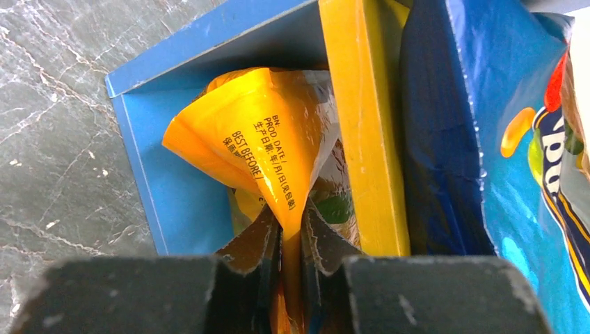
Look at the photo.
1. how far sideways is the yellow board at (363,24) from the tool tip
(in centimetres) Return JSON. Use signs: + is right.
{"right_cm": 1.9}
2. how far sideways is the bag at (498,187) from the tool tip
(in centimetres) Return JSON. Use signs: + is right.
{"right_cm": 5.7}
